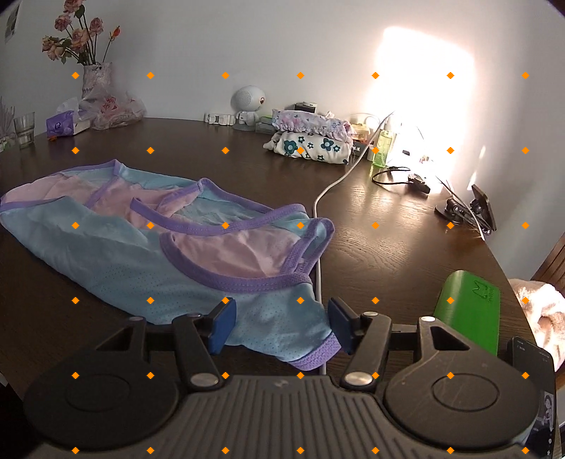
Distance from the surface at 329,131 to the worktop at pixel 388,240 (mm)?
276 mm.
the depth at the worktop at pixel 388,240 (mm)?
305 mm.
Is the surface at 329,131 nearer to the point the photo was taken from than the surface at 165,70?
Yep.
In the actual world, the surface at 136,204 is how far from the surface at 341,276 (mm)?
225 mm.
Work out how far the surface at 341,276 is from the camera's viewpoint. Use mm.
238 mm.
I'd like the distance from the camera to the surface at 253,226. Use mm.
273 mm.
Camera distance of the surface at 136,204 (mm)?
253 mm.
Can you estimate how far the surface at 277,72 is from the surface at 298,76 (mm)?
65 mm.
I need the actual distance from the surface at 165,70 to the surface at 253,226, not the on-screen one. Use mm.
818 mm.
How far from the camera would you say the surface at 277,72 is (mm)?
658 mm.
